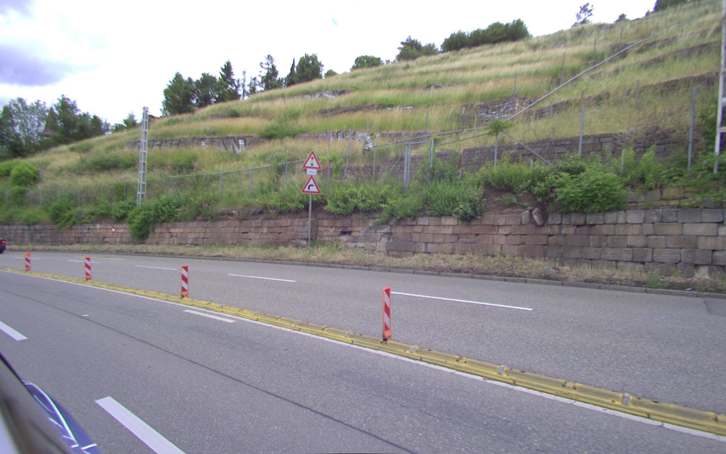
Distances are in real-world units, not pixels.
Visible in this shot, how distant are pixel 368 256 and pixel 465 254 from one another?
3.44 metres

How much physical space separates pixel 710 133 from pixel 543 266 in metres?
4.82

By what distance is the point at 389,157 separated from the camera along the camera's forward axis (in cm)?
1850

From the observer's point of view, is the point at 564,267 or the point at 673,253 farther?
the point at 564,267

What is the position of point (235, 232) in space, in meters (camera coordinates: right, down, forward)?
(-5.85, 0.33, 18.16)

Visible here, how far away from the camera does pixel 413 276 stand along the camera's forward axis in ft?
36.0

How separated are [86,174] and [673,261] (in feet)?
135

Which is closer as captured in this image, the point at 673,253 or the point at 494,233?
the point at 673,253

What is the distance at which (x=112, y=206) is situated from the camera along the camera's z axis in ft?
80.2

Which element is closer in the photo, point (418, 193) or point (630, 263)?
point (630, 263)

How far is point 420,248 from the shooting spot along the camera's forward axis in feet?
40.6

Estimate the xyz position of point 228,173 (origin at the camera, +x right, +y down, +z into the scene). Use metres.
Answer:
(-8.84, -3.49, 25.83)

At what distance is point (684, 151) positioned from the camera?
945 centimetres

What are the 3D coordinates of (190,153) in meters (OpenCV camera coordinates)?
(-13.70, -5.77, 30.98)

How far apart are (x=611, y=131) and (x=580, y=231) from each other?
419cm

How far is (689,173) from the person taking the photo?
8.90 meters

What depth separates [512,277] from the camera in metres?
9.73

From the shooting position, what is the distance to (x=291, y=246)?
52.5 feet

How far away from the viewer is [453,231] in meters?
11.7

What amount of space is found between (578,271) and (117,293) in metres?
11.2

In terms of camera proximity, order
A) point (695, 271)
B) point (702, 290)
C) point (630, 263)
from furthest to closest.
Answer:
point (630, 263) → point (695, 271) → point (702, 290)

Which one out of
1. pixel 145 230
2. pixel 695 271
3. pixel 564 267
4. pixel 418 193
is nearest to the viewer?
pixel 695 271

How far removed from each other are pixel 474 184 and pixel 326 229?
627 centimetres
